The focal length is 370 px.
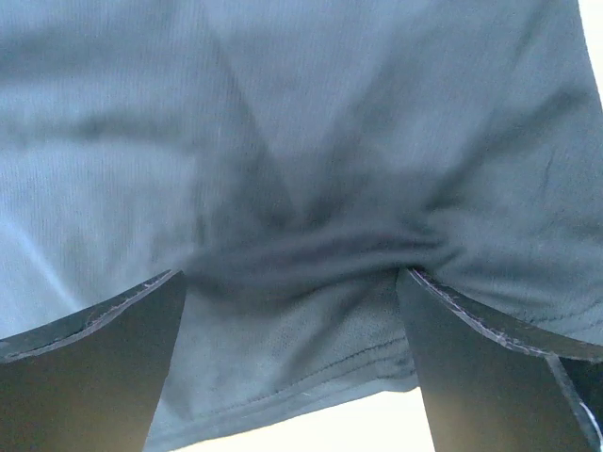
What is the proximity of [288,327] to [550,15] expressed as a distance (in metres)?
0.149

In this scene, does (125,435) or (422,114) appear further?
(422,114)

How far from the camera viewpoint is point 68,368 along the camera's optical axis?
0.076 m

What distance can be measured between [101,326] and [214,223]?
0.233 feet

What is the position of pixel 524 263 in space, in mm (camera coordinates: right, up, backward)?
(86, -13, -144)

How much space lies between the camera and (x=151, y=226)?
158 mm

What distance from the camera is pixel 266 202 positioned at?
0.148 metres

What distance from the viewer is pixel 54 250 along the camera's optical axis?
0.169 metres

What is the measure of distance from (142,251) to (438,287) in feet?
0.404

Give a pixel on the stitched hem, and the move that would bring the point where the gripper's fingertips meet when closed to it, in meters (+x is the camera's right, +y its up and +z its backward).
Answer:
(312, 386), offset (0.010, -0.058, -0.032)

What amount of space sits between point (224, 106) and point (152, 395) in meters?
0.101

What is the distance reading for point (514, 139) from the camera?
0.419 ft

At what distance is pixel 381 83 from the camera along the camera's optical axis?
4.97 inches

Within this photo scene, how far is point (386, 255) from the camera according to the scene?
150 mm

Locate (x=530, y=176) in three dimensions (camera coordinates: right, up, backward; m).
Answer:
(0.081, 0.019, -0.132)

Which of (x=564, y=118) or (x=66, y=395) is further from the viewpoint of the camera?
(x=564, y=118)

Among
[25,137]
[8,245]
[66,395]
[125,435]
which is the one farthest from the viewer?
[8,245]

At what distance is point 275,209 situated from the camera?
0.148m
